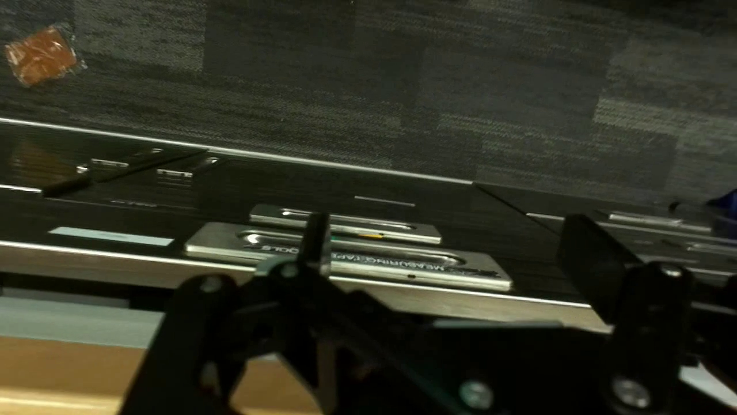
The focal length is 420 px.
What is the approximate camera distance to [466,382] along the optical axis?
68 millimetres

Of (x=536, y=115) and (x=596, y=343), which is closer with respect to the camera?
(x=596, y=343)

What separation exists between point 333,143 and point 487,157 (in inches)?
16.44

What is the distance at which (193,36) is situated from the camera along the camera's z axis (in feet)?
3.488

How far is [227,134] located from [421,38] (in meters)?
0.561

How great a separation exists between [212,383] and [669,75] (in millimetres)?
1388

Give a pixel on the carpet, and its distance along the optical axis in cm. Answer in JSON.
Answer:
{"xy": [368, 86], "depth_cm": 110.2}

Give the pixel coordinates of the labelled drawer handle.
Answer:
(391,260)

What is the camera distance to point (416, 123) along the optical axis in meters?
1.123

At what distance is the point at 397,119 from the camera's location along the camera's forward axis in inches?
44.07

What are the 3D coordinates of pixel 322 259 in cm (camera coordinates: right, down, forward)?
(-1.4, 1.5, 12.7)

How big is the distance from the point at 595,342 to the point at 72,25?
1.330m

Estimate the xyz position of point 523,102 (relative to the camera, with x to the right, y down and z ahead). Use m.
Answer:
(0.409, -0.283, 1.125)

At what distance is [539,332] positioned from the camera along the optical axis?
93mm

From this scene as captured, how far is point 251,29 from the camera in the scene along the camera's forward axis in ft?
3.496

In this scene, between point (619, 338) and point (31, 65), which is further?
point (31, 65)

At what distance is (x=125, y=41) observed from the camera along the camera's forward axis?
3.478 ft

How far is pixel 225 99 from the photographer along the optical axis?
109.4 cm
